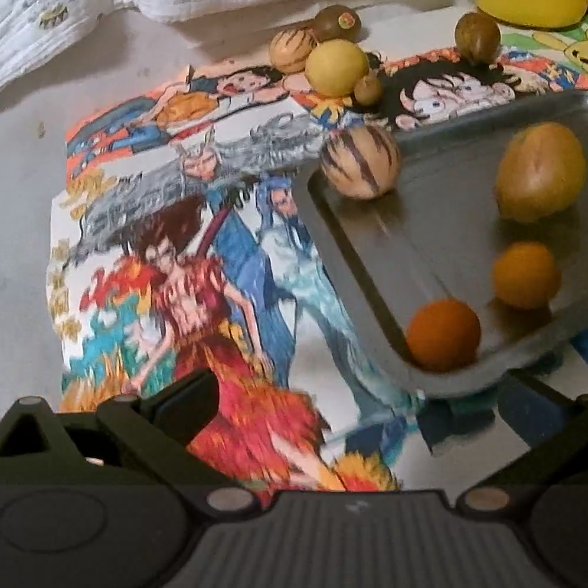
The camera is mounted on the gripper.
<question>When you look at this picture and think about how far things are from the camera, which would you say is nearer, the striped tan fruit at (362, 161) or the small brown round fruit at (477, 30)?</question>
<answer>the striped tan fruit</answer>
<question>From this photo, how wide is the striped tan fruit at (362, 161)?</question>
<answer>5.0 centimetres</answer>
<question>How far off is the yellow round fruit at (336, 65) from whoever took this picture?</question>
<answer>37.1 centimetres</answer>
